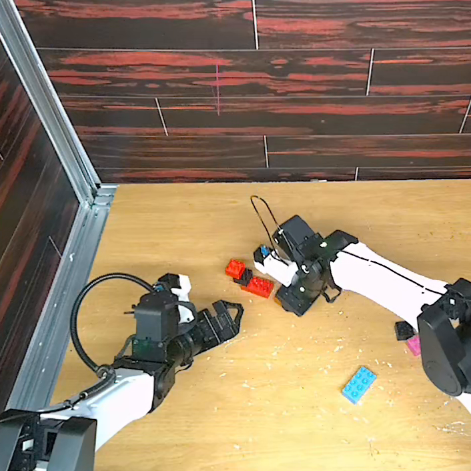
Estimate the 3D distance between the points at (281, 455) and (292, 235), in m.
0.380
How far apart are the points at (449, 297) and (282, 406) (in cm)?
41.0
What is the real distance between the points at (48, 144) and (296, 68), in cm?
58.3
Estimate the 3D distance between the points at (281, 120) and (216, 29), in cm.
24.4
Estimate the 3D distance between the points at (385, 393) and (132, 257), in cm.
61.8
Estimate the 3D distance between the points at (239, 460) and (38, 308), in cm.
54.8
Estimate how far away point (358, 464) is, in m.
0.831
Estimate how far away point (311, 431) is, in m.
0.861
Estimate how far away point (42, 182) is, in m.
1.060
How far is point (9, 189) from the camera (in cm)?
92.7
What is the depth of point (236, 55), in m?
0.961
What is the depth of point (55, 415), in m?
0.485
